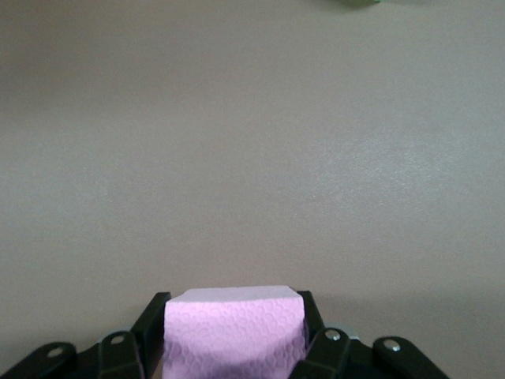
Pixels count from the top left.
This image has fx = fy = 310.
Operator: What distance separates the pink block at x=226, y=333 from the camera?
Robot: 12.6 centimeters
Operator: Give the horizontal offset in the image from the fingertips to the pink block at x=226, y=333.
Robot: 0.1 centimeters to the left
